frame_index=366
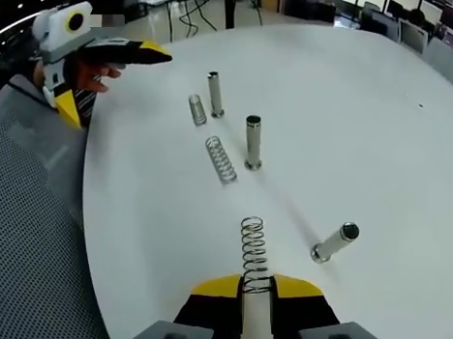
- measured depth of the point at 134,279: 5.7 in.
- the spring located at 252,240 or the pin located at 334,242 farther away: The spring.
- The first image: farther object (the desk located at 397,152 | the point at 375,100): The point at 375,100.
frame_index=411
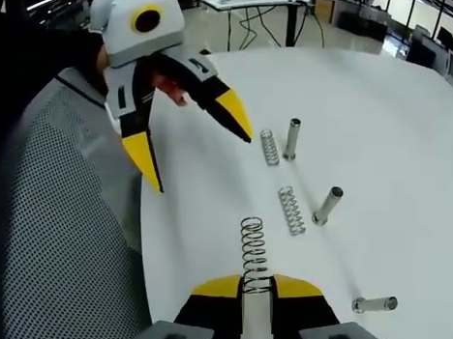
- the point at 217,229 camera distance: 8.1 in.
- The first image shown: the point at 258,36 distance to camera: 18.2 in.
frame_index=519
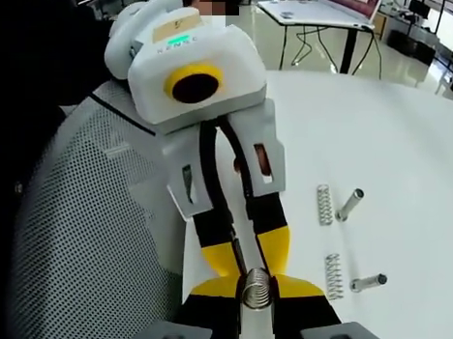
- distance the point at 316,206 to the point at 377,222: 3.4 in.
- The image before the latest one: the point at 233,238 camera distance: 7.7 in.
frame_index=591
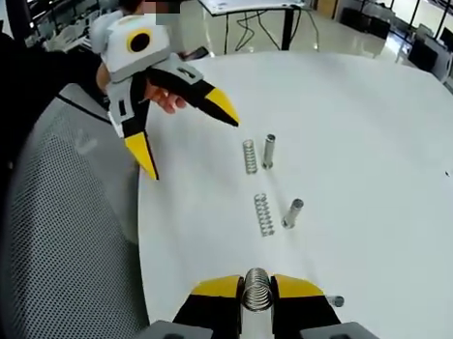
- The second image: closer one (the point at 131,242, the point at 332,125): The point at 131,242.
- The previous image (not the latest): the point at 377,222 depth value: 8.0 in.
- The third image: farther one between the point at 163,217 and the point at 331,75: The point at 331,75.
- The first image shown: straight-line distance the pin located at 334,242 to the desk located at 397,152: 7.5 in.
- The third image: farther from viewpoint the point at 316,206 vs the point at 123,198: The point at 316,206.
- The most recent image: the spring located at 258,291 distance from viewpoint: 3.8 in.
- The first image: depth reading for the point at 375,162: 7.6 in.
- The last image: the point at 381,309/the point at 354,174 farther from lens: The point at 354,174.
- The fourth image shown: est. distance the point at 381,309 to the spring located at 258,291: 8.2 in.
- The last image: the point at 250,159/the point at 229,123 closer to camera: The point at 229,123.
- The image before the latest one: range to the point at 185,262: 8.5 in.
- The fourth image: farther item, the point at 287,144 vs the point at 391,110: The point at 391,110.
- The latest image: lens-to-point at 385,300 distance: 6.2 in.
